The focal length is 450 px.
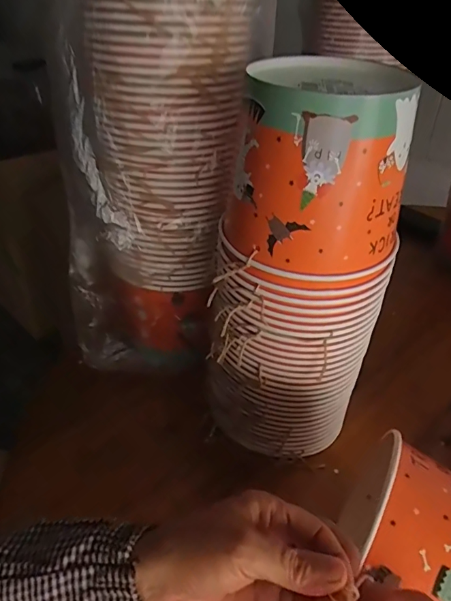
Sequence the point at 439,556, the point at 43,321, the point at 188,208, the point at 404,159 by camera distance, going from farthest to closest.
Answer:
the point at 43,321 → the point at 188,208 → the point at 404,159 → the point at 439,556

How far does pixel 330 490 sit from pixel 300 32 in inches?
26.50

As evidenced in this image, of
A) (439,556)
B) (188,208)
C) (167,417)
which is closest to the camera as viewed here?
(439,556)

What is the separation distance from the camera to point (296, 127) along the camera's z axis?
0.31m

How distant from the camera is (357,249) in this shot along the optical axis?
0.36 metres

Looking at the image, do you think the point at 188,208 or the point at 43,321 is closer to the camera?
the point at 188,208

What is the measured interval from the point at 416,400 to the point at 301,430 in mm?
190

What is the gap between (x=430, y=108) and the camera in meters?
1.29

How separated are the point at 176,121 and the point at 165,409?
1.025 feet

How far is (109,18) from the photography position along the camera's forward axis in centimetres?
37.1

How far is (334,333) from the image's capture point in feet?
1.31

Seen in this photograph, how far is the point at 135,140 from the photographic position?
42.5 cm

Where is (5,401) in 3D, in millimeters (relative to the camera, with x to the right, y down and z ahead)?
(-817, 375, 1683)

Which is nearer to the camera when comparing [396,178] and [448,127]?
[396,178]

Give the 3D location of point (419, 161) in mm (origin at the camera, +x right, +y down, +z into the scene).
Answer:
(593, -424, 1387)

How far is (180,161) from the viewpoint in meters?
0.43

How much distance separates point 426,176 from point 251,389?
121.9 centimetres

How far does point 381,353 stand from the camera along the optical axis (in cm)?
63.6

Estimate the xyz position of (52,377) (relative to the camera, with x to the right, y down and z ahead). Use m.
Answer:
(-0.672, 0.300, 1.759)

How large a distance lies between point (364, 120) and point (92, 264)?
1.066ft

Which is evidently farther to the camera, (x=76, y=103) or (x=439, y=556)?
(x=76, y=103)

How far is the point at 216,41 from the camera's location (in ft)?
1.29

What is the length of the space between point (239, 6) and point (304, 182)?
16.0 cm
